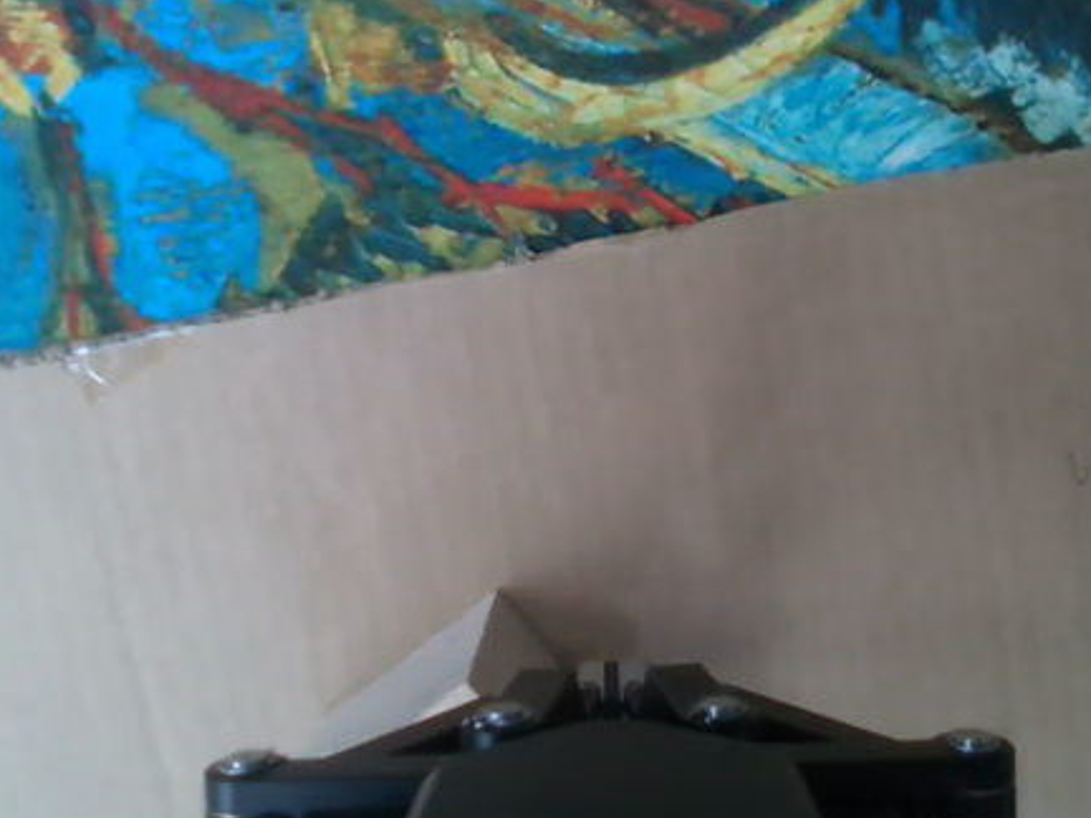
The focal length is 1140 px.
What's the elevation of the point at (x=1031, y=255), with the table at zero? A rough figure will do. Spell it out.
Zero millimetres.
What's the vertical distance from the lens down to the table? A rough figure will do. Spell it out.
Two hundred eighty millimetres.
